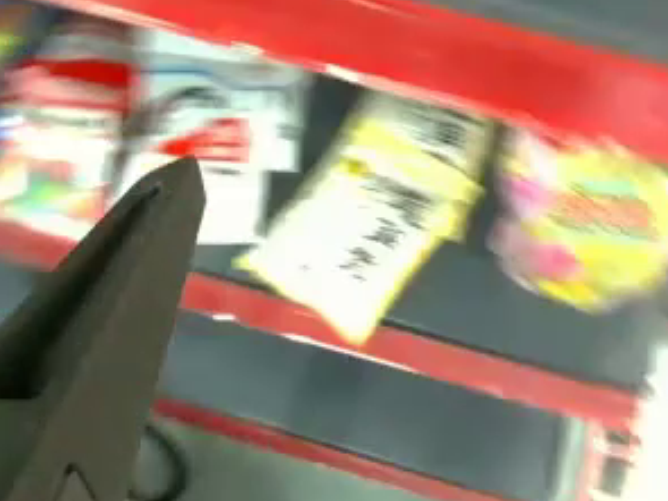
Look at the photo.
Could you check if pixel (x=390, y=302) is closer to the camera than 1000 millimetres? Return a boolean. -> true
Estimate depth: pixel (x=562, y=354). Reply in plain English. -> The camera is 644 millimetres from pixel (x=562, y=354).
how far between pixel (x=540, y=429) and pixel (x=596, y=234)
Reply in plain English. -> About 487 millimetres.
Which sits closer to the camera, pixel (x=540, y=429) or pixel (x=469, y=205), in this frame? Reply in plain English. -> Closer: pixel (x=469, y=205)
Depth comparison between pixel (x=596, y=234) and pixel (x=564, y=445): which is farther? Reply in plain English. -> The more distant is pixel (x=564, y=445).
